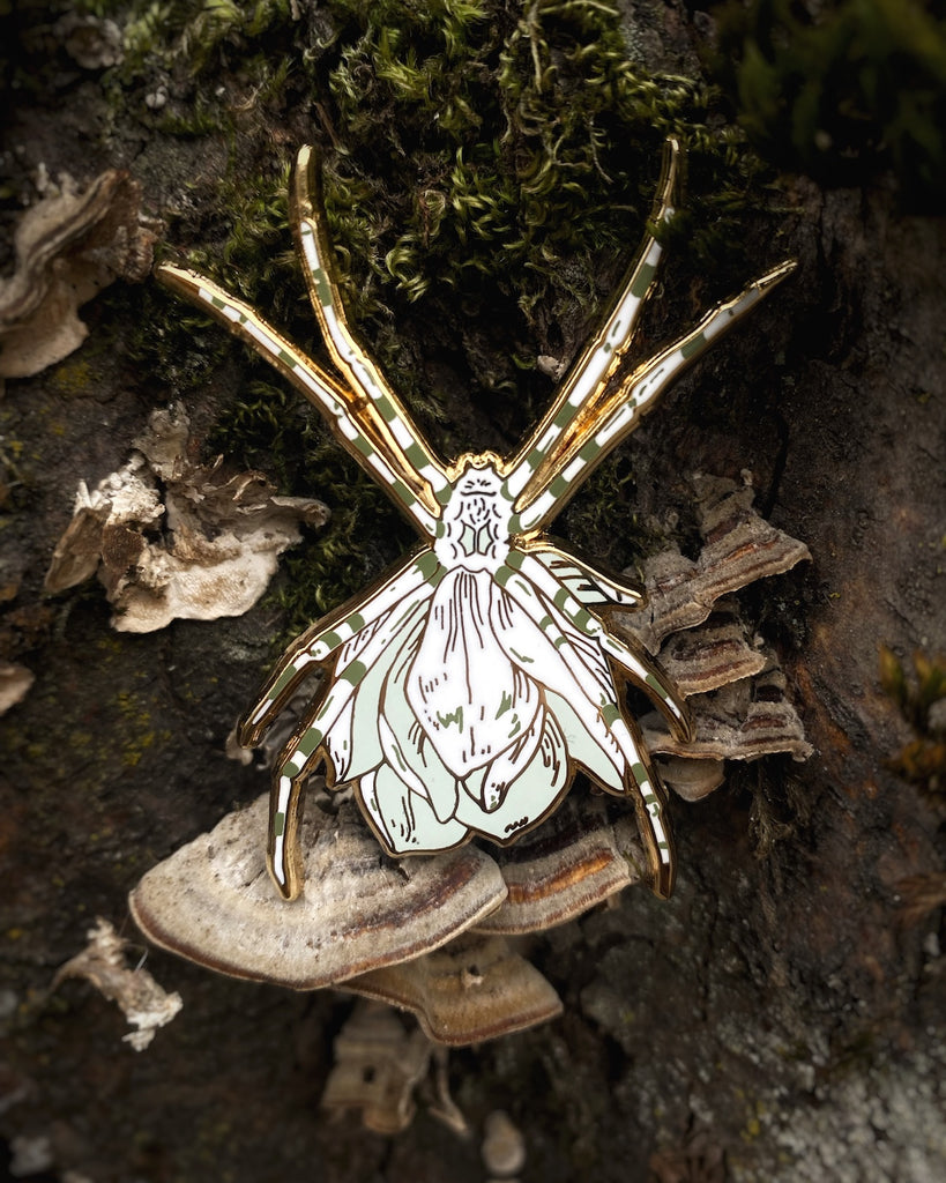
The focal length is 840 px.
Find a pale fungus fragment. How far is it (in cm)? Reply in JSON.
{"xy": [328, 910], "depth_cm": 6.6}
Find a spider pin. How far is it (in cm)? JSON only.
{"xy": [470, 596], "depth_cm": 6.5}
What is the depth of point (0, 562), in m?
0.07
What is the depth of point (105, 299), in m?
0.07
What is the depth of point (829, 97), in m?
0.05
